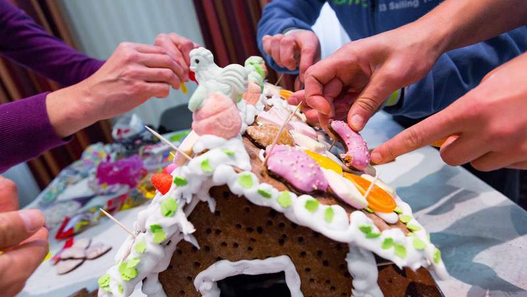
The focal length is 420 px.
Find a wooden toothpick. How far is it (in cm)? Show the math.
Location: (280, 132)
Edge pixels: (263, 165), (300, 102)
Size in pixels = sqrt((300 - 263)^2 + (165 - 102)^2) = 73 px
Actual size ≈ 6.0 cm
Distance from the camera = focal length * actual size / size in pixels = 420 * 6.0 / 73 = 34.5 cm
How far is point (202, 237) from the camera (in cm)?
37.7
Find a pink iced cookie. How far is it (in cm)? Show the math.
Location: (296, 168)
Edge pixels: (267, 149), (327, 189)
Size in pixels = sqrt((327 - 267)^2 + (189 - 149)^2) = 72 px
Actual size ≈ 6.0 cm
Distance from the camera = focal length * actual size / size in pixels = 420 * 6.0 / 72 = 35.0 cm
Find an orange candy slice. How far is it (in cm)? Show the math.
Location: (374, 195)
Edge pixels: (344, 172), (392, 210)
Size in pixels = sqrt((392 - 344)^2 + (210 - 172)^2) = 61 px
Actual size ≈ 5.7 cm
Distance from the camera = focal length * actual size / size in pixels = 420 * 5.7 / 61 = 39.2 cm
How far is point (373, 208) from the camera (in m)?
0.38
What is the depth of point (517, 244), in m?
0.50
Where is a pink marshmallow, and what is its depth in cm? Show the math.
Location: (217, 117)
Edge pixels: (192, 116), (241, 119)
Size in pixels = sqrt((241 - 192)^2 + (119 - 116)^2) = 49 px
Actual size ≈ 4.0 cm
Distance from the camera = focal length * actual size / size in pixels = 420 * 4.0 / 49 = 34.3 cm
